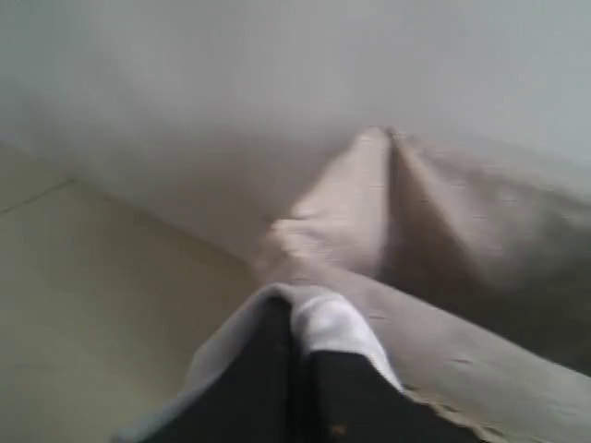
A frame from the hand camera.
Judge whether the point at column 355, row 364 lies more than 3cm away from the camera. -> yes
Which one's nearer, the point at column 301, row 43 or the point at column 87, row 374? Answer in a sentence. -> I'd say the point at column 301, row 43.
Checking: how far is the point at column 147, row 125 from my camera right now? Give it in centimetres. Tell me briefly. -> 71.3cm or so.
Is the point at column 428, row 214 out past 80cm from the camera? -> no
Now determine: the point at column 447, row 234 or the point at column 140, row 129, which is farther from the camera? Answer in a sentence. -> The more distant is the point at column 140, row 129.
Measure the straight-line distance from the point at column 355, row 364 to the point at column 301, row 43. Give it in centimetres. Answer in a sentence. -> That's roughly 47.4cm.
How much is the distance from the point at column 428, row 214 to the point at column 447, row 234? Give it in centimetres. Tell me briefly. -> Just about 2.9cm.
